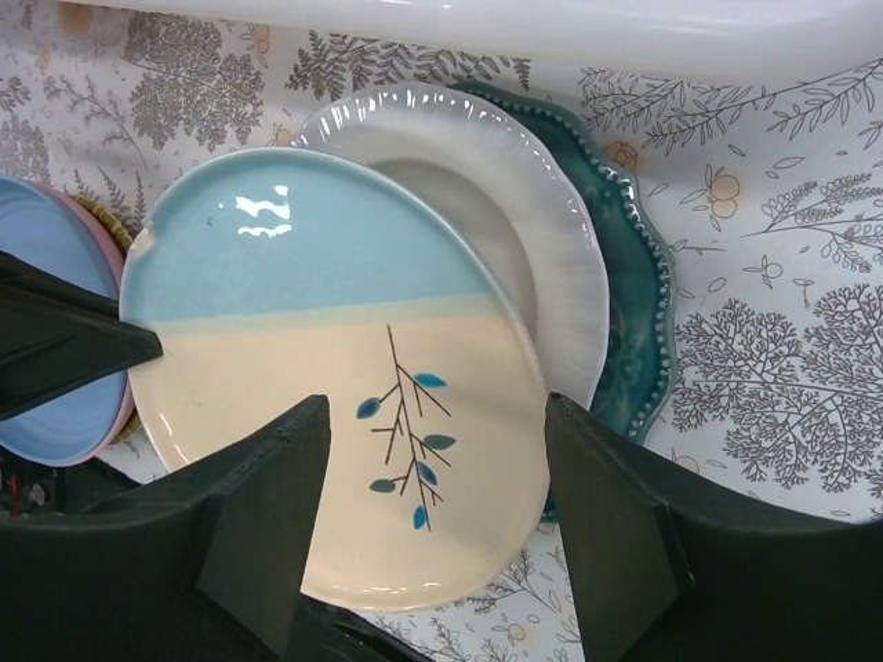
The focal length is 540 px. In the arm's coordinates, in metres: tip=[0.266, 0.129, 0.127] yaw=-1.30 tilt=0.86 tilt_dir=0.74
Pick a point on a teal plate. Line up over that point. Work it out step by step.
Teal plate: pixel (636, 378)
Spot straight below the gripper: (491, 381)
Gap right in the image ≈ 0.039 m
Gap up in the image ≈ -0.005 m
Image right, in the arm's axes = (cos(yaw), sin(yaw)) = (cos(-1.30), sin(-1.30)) = (0.267, -0.964)
Image up, in the arm's axes = (-sin(yaw), cos(yaw)) = (0.964, 0.267)
Move = gap right * image right + gap up * image up = 0.039 * (0.267, -0.964) + (-0.005) * (0.964, 0.267) = (0.006, -0.039) m
Target = tip + move = (0.266, 0.129) + (0.006, -0.039) = (0.272, 0.090) m
Distance to move = sqrt(0.006^2 + (-0.039)^2) = 0.039 m
Already lined up (within 0.02 m)? 0.039 >= 0.02, so no
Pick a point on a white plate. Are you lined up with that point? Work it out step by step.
White plate: pixel (446, 144)
Spot straight below the gripper: (491, 381)
Gap right in the image ≈ -0.026 m
Gap up in the image ≈ 0.084 m
Image right, in the arm's axes = (cos(yaw), sin(yaw)) = (cos(-1.30), sin(-1.30)) = (0.267, -0.964)
Image up, in the arm's axes = (-sin(yaw), cos(yaw)) = (0.964, 0.267)
Move = gap right * image right + gap up * image up = -0.026 * (0.267, -0.964) + 0.084 * (0.964, 0.267) = (0.074, 0.047) m
Target = tip + move = (0.266, 0.129) + (0.074, 0.047) = (0.340, 0.176) m
Distance to move = sqrt(0.074^2 + 0.047^2) = 0.088 m
Lined up (within 0.02 m)? 0.088 >= 0.02, so no
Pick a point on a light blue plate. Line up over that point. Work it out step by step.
Light blue plate: pixel (42, 233)
Spot straight below the gripper: (491, 381)
Gap right in the image ≈ -0.349 m
Gap up in the image ≈ 0.063 m
Image right, in the arm's axes = (cos(yaw), sin(yaw)) = (cos(-1.30), sin(-1.30)) = (0.267, -0.964)
Image up, in the arm's axes = (-sin(yaw), cos(yaw)) = (0.964, 0.267)
Move = gap right * image right + gap up * image up = -0.349 * (0.267, -0.964) + 0.063 * (0.964, 0.267) = (-0.032, 0.353) m
Target = tip + move = (0.266, 0.129) + (-0.032, 0.353) = (0.234, 0.482) m
Distance to move = sqrt((-0.032)^2 + 0.353^2) = 0.354 m
Already lined up (within 0.02 m)? 0.354 >= 0.02, so no
